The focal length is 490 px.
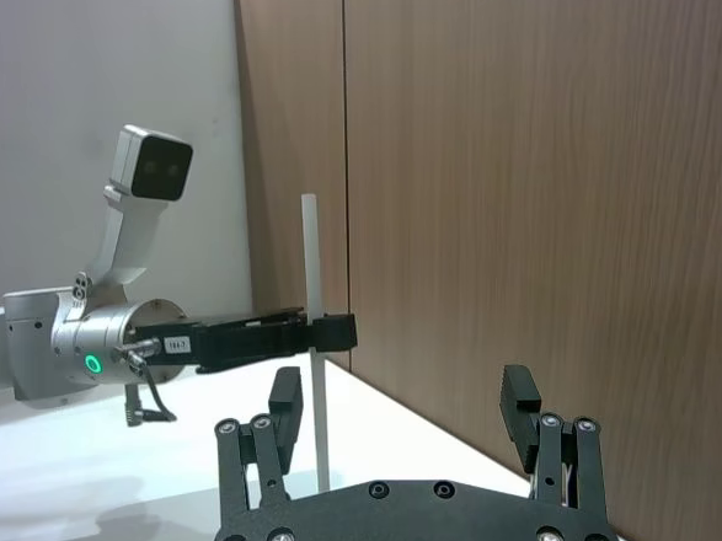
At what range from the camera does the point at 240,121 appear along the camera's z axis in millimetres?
923

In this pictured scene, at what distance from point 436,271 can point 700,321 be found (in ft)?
0.867

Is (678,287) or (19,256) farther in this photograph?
(19,256)

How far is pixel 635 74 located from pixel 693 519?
33.0 cm

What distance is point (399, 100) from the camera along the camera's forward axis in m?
0.553

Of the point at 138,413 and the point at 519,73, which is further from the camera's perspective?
the point at 519,73

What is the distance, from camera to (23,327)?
35.2 centimetres

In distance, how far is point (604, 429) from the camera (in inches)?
15.64

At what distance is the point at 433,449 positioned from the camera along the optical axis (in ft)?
1.724

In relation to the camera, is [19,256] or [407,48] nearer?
[407,48]

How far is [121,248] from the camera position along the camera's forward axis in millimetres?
328

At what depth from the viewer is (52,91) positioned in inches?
29.80

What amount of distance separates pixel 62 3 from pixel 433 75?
2.013ft

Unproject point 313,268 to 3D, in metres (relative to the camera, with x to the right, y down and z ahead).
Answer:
(-0.026, -0.001, 0.265)

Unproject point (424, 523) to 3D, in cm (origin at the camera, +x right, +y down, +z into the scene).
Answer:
(1.5, 6.0, 11.3)

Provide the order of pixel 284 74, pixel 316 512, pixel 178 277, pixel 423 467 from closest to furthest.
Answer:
pixel 316 512, pixel 423 467, pixel 284 74, pixel 178 277

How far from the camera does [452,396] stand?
54.7 cm

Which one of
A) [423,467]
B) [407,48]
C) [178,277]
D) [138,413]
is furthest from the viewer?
[178,277]

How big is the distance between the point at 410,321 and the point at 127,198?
0.364m

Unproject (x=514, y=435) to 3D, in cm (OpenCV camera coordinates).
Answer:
(5.0, 5.4, 15.4)

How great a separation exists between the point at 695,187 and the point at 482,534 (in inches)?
12.22

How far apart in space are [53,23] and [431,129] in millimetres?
626

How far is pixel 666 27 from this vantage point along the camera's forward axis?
0.322 m
